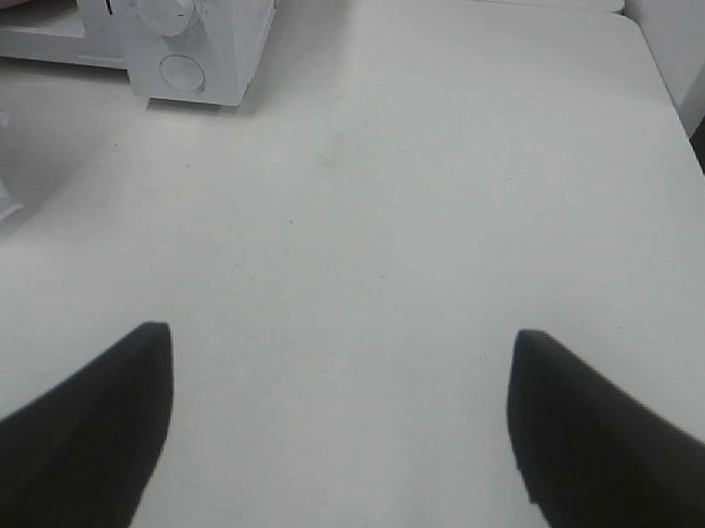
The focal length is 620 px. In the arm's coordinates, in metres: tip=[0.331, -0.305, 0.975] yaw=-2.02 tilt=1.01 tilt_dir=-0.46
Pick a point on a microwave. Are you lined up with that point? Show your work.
Microwave: at (212, 10)
Where the gripper would land, going straight down: below the image
Offset right in the image ≈ -0.092 m
Offset up in the image ≈ 0.349 m
Image right, in the arm's axes = (cos(yaw), sin(yaw)) = (cos(-2.02), sin(-2.02)) = (-0.434, -0.901)
Image up, in the arm's axes = (-sin(yaw), cos(yaw)) = (0.901, -0.434)
Move = offset right * image right + offset up * image up = -0.092 * (-0.434, -0.901) + 0.349 * (0.901, -0.434) = (0.354, -0.069) m
New position = tip + move = (0.331, -0.305) + (0.354, -0.069) = (0.685, -0.374) m
Distance to move = sqrt(0.354^2 + (-0.069)^2) = 0.361 m
Lined up (within 0.02 m)? 0.361 >= 0.02, so no
